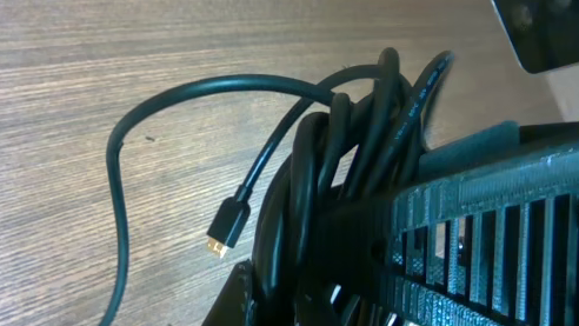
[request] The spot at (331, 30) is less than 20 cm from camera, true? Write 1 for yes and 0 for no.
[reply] 0
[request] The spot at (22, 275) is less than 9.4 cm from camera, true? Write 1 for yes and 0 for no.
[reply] 0
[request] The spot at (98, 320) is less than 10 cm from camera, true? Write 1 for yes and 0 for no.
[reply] 0
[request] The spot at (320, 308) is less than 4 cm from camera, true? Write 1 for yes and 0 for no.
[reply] 0
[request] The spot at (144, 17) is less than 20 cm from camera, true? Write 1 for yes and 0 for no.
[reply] 0
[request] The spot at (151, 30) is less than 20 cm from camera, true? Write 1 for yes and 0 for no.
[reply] 0
